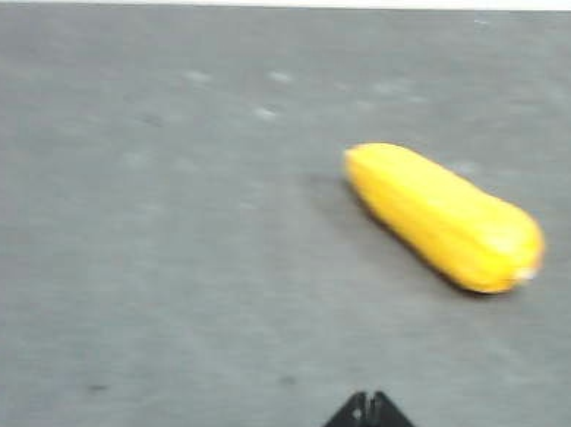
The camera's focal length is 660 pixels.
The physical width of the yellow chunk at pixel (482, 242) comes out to 1.8 in.
